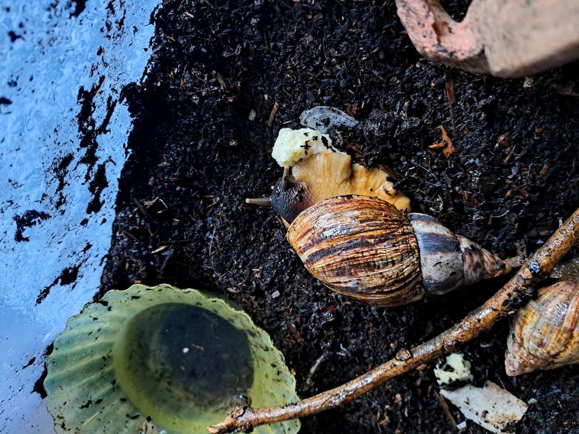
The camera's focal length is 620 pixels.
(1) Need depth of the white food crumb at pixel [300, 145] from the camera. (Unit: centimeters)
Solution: Roughly 28.8 cm.
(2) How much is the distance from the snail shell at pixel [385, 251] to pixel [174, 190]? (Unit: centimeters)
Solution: Roughly 10.6 cm.
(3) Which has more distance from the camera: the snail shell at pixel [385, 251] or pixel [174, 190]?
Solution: Pixel [174, 190].
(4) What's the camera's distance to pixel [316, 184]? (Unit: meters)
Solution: Roughly 0.297 m.
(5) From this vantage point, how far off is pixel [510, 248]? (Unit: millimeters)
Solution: Roughly 278 mm.
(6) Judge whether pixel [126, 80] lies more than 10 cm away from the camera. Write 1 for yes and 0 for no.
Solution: 1
